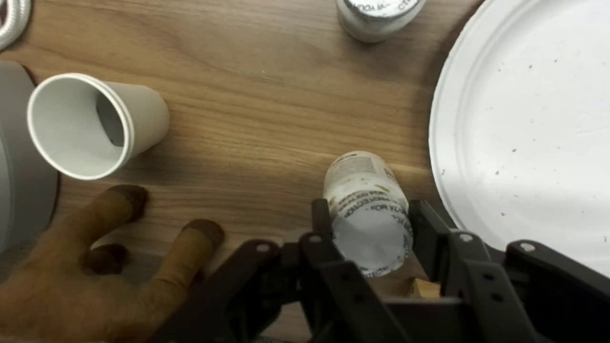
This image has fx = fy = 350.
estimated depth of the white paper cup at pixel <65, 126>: 21.9 centimetres
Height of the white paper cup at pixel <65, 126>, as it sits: 6.5 centimetres
